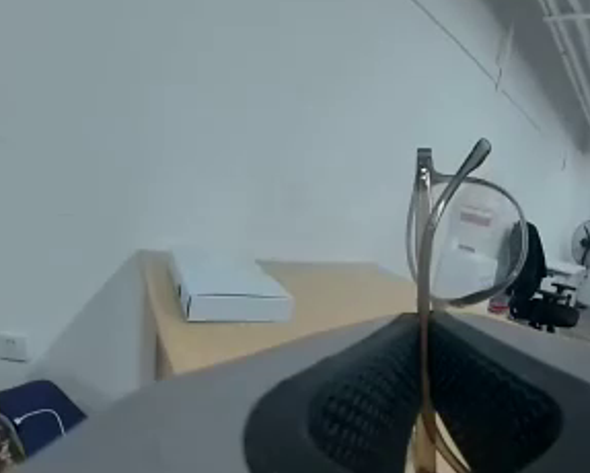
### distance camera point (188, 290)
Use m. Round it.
0.70 meters

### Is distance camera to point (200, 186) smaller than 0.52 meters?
nope

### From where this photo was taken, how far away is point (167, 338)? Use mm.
623 millimeters

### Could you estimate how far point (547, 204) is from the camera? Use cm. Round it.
282 centimeters

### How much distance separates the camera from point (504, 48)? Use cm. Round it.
169 centimeters

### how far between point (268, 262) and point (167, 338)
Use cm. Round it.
64 centimeters

